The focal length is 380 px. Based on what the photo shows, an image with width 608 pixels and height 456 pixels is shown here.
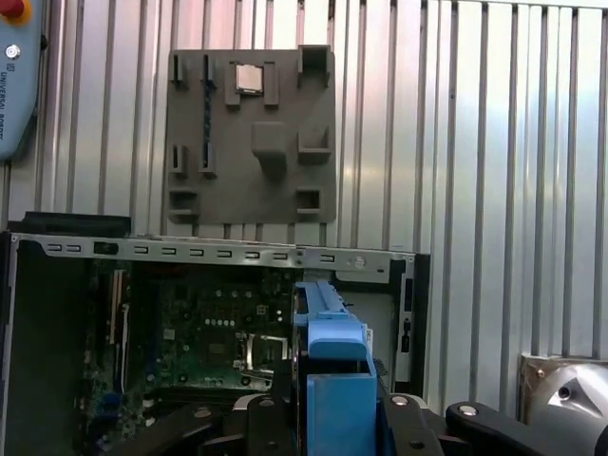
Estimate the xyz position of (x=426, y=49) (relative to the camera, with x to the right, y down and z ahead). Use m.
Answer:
(0.161, -0.237, 0.486)

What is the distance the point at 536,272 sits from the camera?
0.482 meters

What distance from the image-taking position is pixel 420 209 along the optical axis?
0.480 m

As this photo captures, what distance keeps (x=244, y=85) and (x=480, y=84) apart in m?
0.304

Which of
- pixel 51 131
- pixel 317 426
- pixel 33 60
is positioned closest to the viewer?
pixel 317 426

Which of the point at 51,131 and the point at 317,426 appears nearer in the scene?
the point at 317,426

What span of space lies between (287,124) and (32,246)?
298 millimetres

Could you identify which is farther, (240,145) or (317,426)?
(240,145)

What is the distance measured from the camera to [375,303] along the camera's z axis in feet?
1.037

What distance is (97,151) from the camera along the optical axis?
472 millimetres

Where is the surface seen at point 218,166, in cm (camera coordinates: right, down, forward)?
(-10.2, -8.1, 46.4)

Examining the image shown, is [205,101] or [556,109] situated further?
[556,109]

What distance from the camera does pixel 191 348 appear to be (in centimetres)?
44.9

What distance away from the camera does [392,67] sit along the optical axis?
487 millimetres

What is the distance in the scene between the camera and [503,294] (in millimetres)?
481

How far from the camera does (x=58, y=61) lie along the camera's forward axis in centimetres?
47.2

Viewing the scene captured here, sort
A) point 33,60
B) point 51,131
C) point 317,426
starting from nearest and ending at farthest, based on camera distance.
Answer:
1. point 317,426
2. point 33,60
3. point 51,131

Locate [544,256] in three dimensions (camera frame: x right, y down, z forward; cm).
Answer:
(31.4, 3.2, 48.3)

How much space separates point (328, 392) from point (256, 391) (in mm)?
369

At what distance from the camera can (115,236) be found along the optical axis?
1.046 ft

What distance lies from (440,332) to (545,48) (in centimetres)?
39.5

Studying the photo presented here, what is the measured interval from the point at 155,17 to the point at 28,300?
371 millimetres

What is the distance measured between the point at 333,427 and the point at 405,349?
21.0 cm
